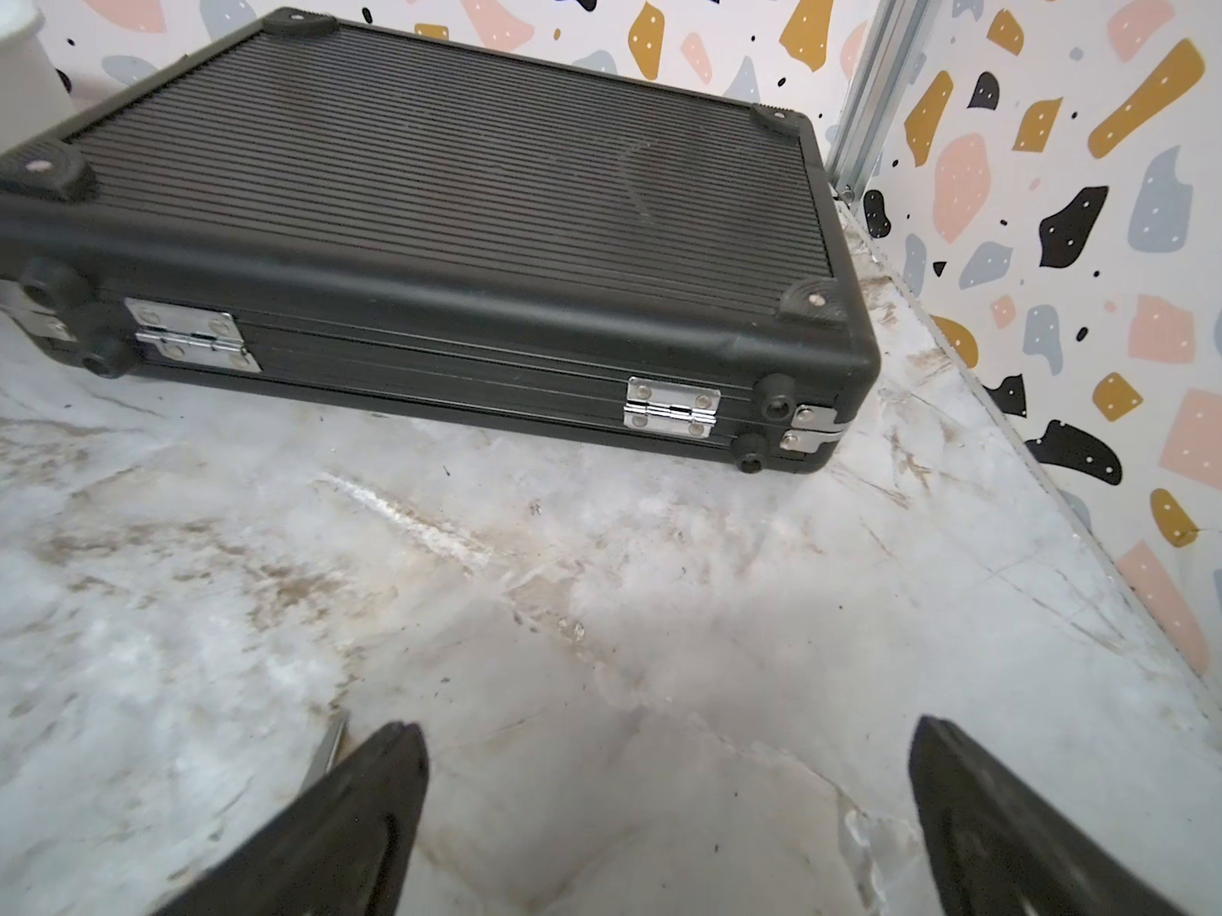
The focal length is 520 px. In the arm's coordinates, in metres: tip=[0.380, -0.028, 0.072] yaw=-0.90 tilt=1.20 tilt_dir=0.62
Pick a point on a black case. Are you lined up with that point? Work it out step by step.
Black case: at (449, 232)
Spot straight below the gripper: (643, 811)
Gap right in the image ≈ -0.080 m
Gap up in the image ≈ 0.144 m
Image right, in the arm's axes = (cos(yaw), sin(yaw)) = (cos(-0.90), sin(-0.90)) = (0.622, -0.783)
Image up, in the arm's axes = (-sin(yaw), cos(yaw)) = (0.783, 0.622)
Move = gap right × image right + gap up × image up = -0.080 × (0.622, -0.783) + 0.144 × (0.783, 0.622) = (0.063, 0.152) m
New position = tip + move = (0.380, -0.028) + (0.063, 0.152) = (0.443, 0.124) m
Distance to move = √(0.063² + 0.152²) = 0.165 m
Lined up (within 0.02 m)? 0.165 ≥ 0.02, so no
